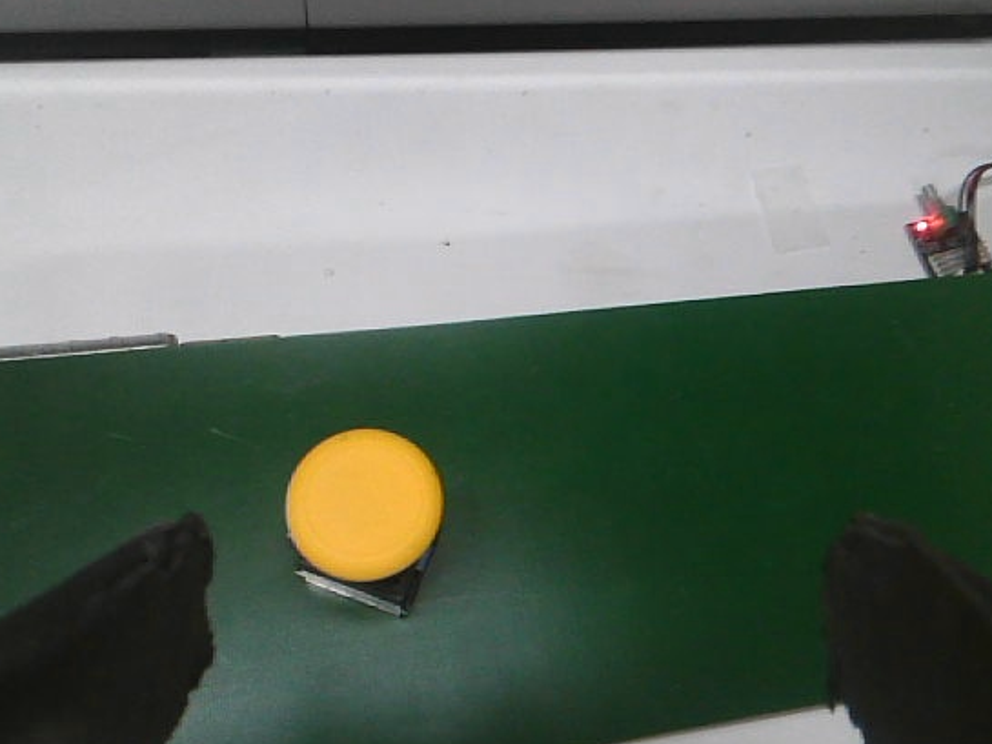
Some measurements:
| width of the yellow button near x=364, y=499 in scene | 42 mm |
